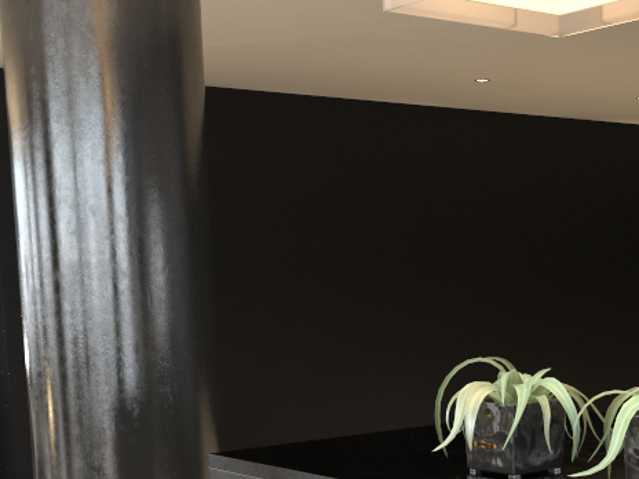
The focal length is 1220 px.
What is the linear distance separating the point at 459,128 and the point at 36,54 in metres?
6.20

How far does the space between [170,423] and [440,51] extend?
396cm

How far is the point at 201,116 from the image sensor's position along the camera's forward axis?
419 centimetres

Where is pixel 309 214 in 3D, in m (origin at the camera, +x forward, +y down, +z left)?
(8.85, -0.17, 0.07)

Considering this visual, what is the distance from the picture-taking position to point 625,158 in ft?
35.3

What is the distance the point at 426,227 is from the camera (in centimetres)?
946

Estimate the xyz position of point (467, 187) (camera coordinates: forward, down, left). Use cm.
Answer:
(970, -40, -117)

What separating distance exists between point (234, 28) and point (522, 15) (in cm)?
371

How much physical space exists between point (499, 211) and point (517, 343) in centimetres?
109

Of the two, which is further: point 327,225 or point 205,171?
point 327,225

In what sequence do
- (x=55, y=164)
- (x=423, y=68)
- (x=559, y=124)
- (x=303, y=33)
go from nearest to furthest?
(x=55, y=164) → (x=303, y=33) → (x=423, y=68) → (x=559, y=124)

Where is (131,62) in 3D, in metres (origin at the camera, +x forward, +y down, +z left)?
(3.84, -0.51, 0.55)

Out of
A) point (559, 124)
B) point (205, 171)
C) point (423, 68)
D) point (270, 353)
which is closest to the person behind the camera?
point (205, 171)

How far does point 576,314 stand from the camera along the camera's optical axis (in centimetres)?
1037

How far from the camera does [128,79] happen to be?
12.6 feet

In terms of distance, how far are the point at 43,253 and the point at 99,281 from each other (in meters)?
0.19

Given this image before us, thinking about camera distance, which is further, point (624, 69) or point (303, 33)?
point (624, 69)

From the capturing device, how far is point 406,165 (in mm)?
9367

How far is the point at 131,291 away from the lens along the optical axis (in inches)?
149

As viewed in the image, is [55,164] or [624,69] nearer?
[55,164]

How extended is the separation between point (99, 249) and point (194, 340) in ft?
1.49

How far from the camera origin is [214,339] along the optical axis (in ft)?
13.7

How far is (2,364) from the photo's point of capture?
7.59 meters
